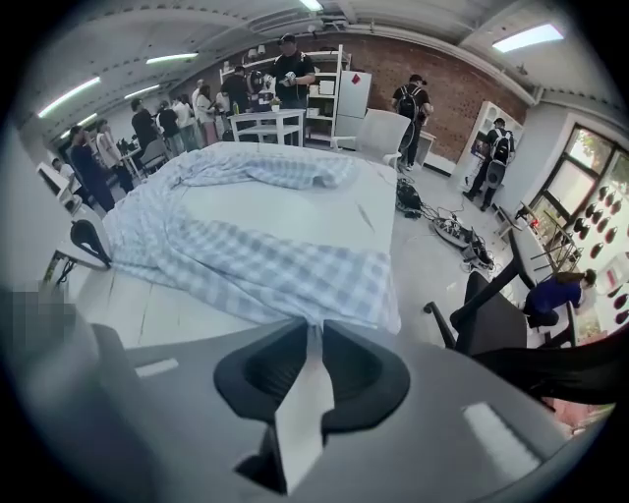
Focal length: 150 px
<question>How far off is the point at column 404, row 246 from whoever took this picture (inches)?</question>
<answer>I'd say 46.9 in.</answer>
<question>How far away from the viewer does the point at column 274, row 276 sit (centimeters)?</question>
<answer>About 13.2 cm from the camera.</answer>
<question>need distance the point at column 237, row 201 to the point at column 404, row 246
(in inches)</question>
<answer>I get 51.8 in.</answer>
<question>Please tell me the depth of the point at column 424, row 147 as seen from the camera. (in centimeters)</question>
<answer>Approximately 215.3 cm.</answer>
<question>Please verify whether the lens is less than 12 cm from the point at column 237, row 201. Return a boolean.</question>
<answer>false</answer>
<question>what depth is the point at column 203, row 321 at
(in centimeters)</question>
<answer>The camera is 10.8 cm from the point at column 203, row 321.</answer>
